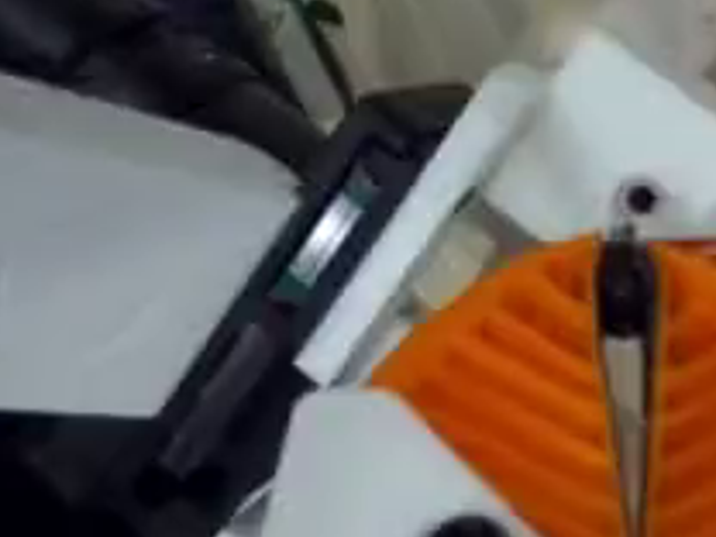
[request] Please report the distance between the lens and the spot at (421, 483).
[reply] ~14.9 cm
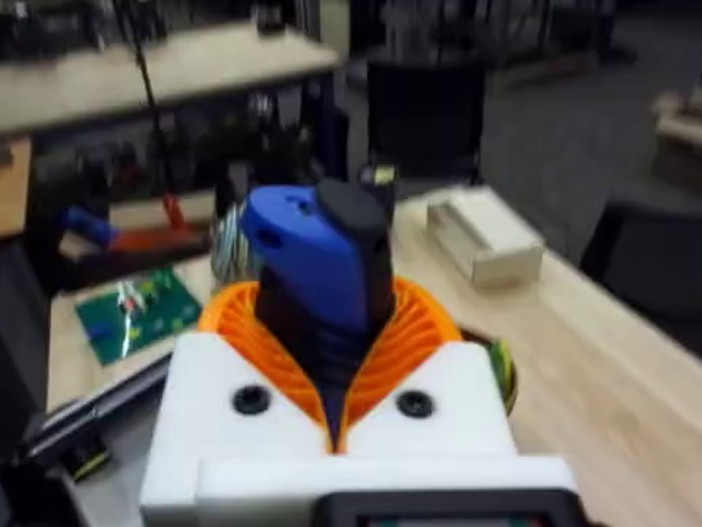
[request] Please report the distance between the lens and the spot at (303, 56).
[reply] ~244.6 cm
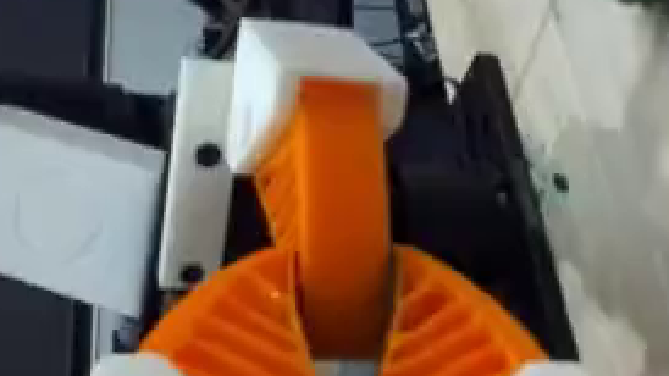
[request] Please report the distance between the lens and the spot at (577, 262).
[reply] ~41.7 cm
